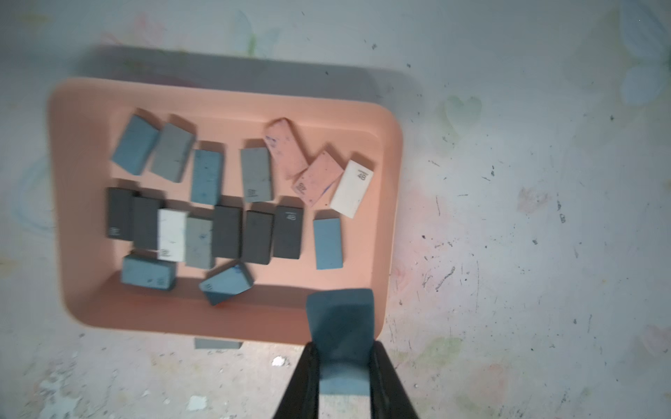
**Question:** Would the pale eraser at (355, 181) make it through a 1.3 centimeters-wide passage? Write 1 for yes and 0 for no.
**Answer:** 0

